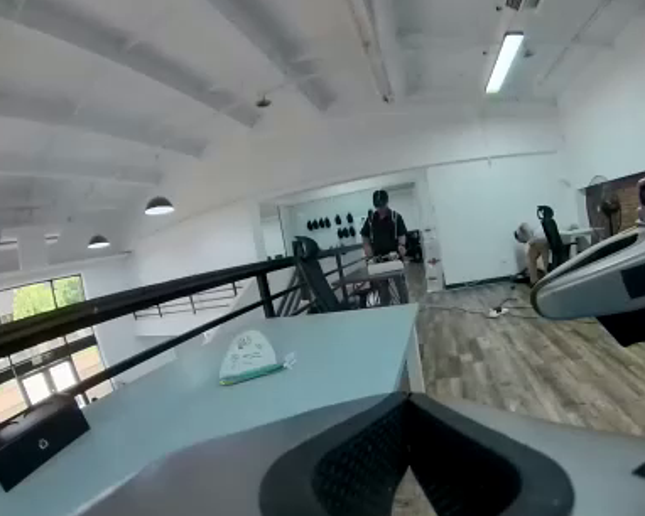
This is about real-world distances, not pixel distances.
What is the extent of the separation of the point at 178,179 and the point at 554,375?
7505mm

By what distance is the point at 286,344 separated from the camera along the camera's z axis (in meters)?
0.834

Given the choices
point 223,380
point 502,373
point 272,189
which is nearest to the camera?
point 223,380

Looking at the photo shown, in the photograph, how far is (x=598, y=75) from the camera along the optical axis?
65.48 inches

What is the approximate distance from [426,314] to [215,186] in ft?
16.898

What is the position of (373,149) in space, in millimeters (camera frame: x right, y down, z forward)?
(840, -1969, 4368)

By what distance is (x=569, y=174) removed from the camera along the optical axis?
2905mm

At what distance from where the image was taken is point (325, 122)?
468.5 centimetres

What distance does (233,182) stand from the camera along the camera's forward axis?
5592mm

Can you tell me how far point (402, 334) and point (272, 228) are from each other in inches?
228.26

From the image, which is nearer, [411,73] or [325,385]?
[325,385]

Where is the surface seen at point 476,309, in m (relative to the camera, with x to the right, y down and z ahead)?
(1.908, 0.661, 2.767)

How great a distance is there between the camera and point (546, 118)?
9.889ft

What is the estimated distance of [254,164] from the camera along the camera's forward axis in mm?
5368

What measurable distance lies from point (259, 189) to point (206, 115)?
1.743m

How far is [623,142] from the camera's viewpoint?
60.60 inches

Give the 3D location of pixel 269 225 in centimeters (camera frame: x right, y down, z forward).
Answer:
(-125.4, -76.5, 621.5)

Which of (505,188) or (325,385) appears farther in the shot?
(505,188)

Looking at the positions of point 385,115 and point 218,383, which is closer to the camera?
point 218,383

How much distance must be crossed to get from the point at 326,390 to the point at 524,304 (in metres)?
3.070

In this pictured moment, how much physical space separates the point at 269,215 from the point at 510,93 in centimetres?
560.6

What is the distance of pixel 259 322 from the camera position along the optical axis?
1.245 metres

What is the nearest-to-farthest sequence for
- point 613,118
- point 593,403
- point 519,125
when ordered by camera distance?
1. point 593,403
2. point 613,118
3. point 519,125
